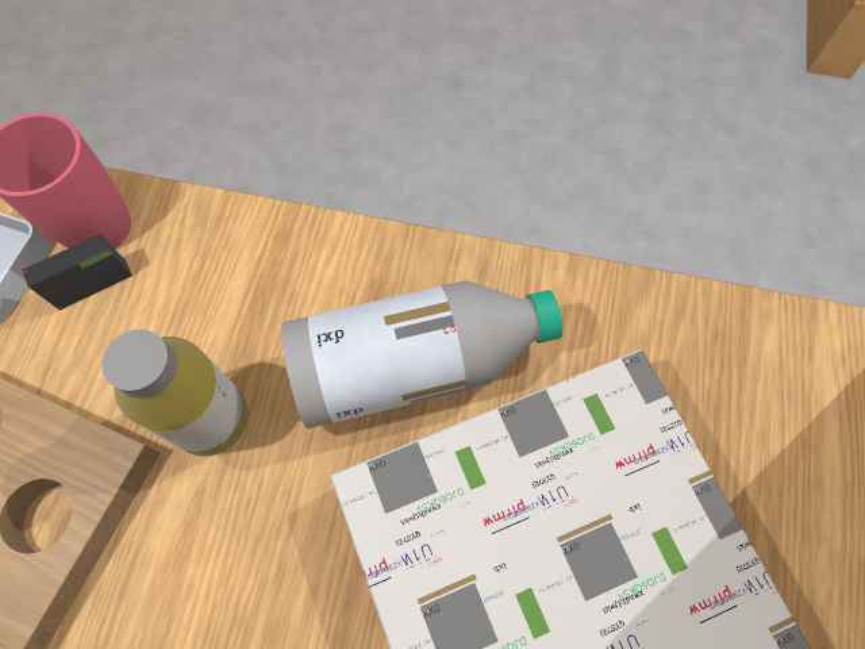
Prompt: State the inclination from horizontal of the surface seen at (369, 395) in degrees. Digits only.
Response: 60

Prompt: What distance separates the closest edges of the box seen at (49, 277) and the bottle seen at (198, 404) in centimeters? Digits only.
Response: 9

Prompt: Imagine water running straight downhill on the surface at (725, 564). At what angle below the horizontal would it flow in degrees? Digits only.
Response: 0

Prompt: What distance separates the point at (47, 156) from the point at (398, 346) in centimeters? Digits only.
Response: 26

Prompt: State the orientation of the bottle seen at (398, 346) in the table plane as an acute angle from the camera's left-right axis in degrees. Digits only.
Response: 14

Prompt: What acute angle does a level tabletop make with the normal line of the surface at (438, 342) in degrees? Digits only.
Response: 69

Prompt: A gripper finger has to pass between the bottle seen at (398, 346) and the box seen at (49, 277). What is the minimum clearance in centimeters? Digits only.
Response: 12

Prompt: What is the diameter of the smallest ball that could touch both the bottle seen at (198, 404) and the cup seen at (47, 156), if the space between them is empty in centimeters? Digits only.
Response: 11

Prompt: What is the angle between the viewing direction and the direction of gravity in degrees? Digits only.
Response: 22

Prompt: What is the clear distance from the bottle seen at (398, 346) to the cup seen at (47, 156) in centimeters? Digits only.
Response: 14

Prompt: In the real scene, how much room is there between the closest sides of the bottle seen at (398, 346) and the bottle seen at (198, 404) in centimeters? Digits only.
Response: 4

